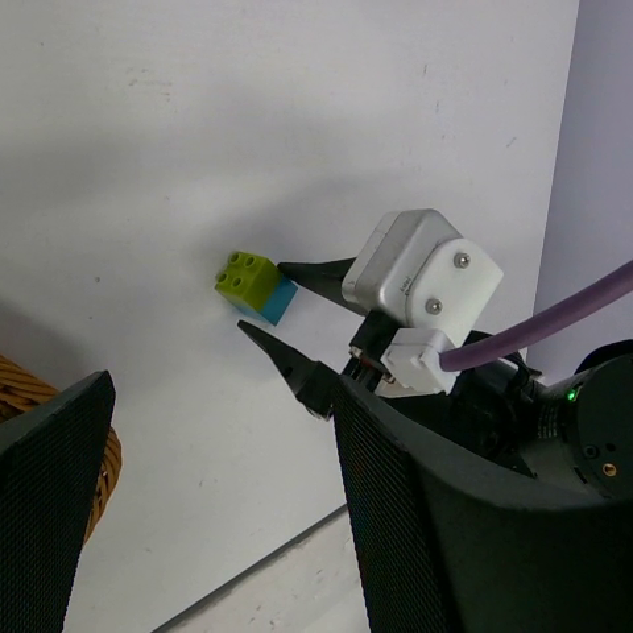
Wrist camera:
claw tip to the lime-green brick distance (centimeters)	18.8
